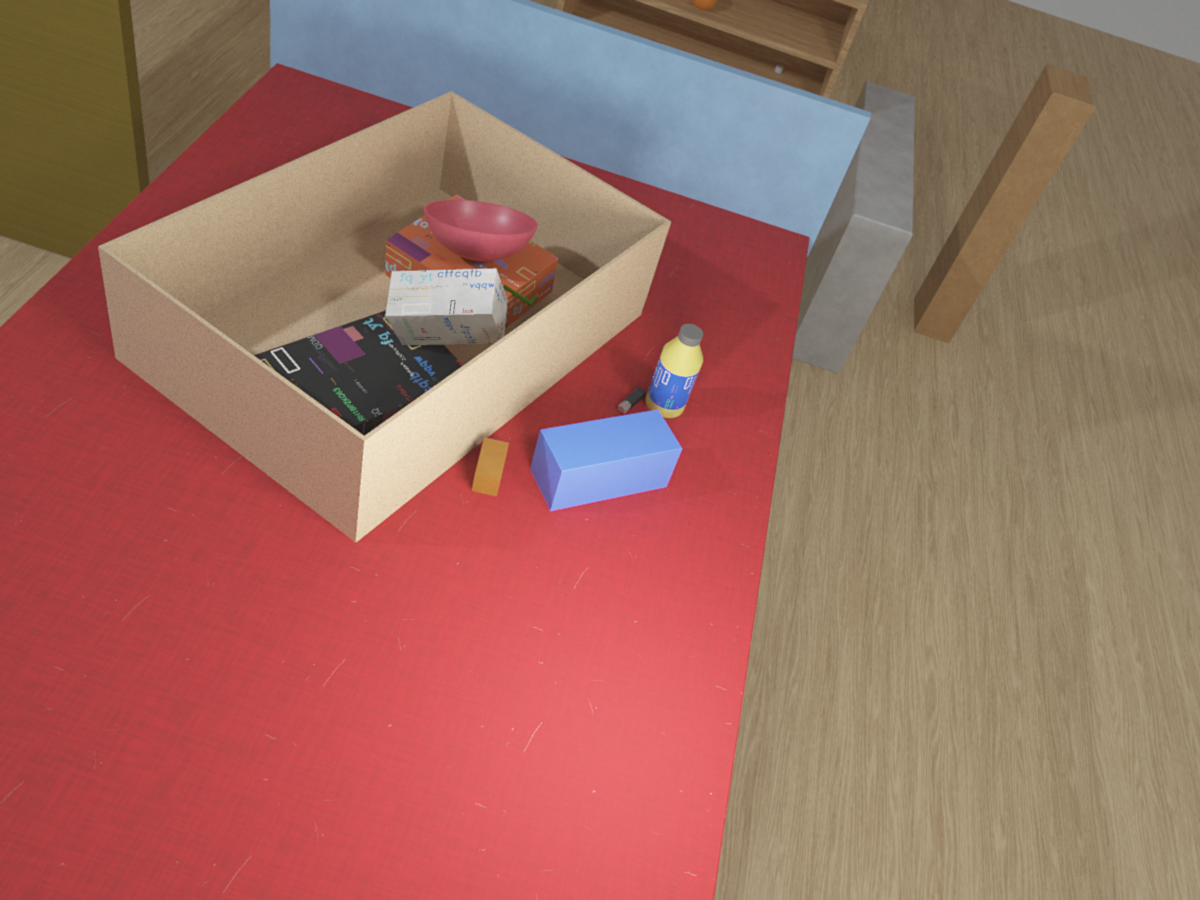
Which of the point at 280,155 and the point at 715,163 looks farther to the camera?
the point at 715,163

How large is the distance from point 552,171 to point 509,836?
93.2cm

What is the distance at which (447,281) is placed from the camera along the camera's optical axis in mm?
1292

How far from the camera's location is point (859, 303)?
266.1cm

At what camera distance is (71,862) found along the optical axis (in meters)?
0.89

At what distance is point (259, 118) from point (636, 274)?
712mm

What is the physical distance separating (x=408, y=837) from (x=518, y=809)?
0.11 m

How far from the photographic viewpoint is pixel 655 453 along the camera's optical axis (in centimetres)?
126.5

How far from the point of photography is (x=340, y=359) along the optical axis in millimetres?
1307

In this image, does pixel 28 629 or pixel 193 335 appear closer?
pixel 28 629

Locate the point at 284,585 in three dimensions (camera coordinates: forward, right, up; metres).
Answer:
(1.113, -0.338, -0.145)

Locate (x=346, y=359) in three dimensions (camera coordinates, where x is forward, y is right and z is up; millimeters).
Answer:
(1309, -320, 114)

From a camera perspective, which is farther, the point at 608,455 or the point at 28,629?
the point at 608,455

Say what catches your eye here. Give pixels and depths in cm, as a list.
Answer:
- bowl (479, 222): 147.6 cm
- box (604, 459): 123.8 cm

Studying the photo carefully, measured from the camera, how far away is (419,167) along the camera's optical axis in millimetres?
1579

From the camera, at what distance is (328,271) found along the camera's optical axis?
1.47 m

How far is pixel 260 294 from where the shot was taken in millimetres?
1403

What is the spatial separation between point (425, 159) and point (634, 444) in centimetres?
61.8
